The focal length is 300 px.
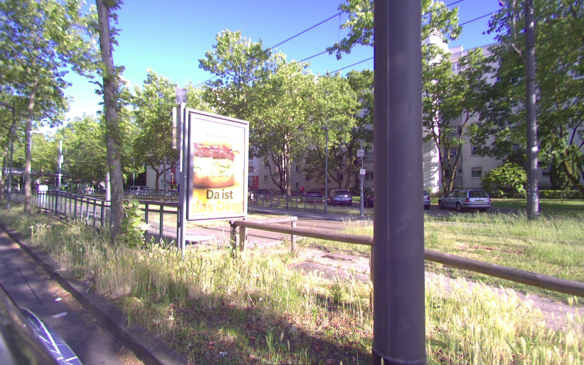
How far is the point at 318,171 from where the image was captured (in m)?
41.7

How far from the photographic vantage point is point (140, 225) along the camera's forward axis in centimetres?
549

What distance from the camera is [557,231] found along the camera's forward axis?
28.1 ft

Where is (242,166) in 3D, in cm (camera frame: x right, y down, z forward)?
(-91, -30, 620)

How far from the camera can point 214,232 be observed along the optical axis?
949cm

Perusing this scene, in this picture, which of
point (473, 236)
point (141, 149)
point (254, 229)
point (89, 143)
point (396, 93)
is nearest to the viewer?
point (396, 93)

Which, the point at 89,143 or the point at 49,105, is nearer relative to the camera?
the point at 49,105

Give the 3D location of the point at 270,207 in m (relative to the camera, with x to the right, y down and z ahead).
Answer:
(-1.09, 1.62, 19.40)

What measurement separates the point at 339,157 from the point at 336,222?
35083mm

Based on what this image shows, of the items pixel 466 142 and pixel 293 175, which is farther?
pixel 293 175

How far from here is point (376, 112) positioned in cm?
208

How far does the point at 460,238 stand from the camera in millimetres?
7911

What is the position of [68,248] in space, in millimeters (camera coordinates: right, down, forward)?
(-4891, 1455, 6768)

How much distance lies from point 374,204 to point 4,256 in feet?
70.2

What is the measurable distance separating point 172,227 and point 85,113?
4826cm

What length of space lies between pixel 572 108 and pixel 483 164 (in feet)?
63.8

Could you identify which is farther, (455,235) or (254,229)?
(254,229)

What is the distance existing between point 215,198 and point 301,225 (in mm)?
6395

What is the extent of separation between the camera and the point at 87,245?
7.05m

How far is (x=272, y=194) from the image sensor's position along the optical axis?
19.5m

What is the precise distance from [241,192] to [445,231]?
703 cm

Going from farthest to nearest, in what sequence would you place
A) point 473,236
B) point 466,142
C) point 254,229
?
point 466,142 → point 254,229 → point 473,236

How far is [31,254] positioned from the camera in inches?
252
